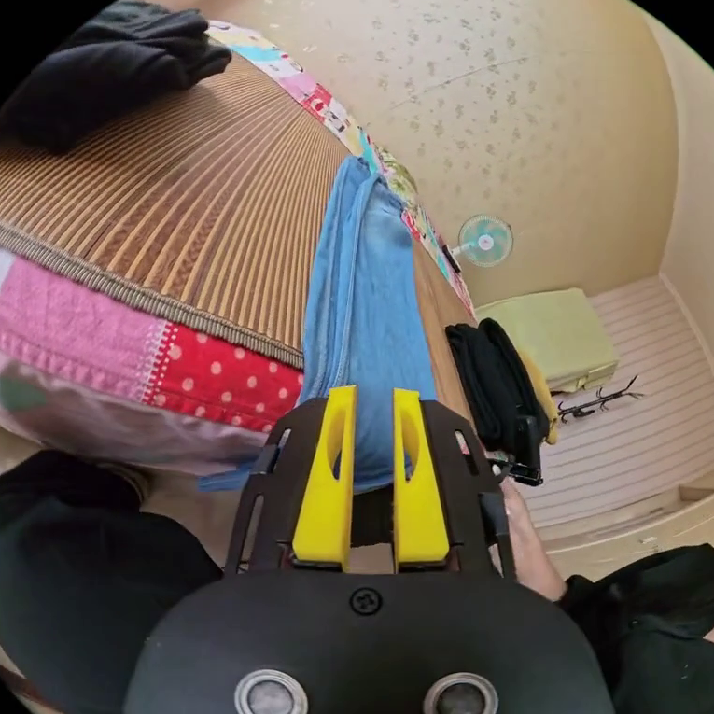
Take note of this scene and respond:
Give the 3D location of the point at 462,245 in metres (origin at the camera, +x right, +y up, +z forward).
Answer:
(0.659, 0.733, 1.561)

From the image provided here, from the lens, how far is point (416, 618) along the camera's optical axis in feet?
0.11

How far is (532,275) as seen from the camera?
77.58 inches

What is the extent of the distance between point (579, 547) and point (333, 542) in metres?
2.04

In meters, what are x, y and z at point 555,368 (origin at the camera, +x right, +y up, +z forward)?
(1.653, -0.039, 1.829)

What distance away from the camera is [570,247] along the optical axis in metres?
1.67

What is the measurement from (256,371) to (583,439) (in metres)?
2.70

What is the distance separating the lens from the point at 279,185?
309 millimetres

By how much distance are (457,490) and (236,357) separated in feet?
0.53

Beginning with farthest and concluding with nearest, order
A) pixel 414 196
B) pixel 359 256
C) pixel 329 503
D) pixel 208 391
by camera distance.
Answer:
pixel 414 196
pixel 359 256
pixel 208 391
pixel 329 503

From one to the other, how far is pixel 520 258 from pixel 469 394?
1.80 m

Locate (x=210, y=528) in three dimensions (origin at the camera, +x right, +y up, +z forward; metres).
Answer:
(-0.418, -0.451, 0.566)

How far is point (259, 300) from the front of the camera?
20.5cm

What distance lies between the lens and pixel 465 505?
0.07 meters

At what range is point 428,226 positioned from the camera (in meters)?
1.44

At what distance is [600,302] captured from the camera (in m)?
2.02

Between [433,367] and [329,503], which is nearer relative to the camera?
[329,503]

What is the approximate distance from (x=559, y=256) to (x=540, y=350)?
0.84 meters

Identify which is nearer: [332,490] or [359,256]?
[332,490]

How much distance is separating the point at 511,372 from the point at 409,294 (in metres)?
0.40

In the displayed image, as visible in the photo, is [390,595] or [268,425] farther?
[268,425]

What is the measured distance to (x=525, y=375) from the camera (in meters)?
0.64

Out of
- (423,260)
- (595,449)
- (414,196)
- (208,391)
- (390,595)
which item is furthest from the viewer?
(595,449)
